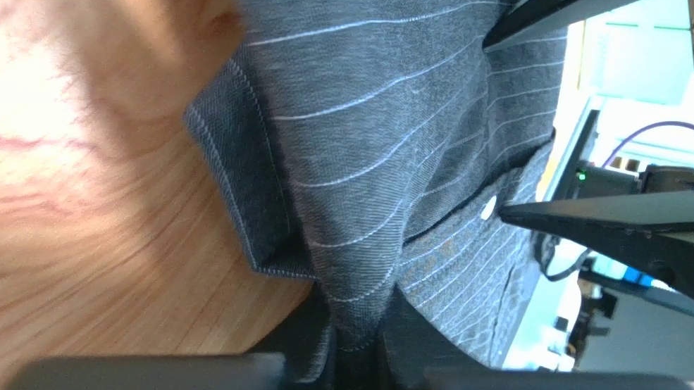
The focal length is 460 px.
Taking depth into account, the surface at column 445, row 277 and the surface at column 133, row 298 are 0.123 m apart.
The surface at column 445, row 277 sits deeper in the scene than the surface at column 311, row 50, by 0.094 m.
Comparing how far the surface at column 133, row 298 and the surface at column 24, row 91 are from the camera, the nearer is the surface at column 24, row 91.
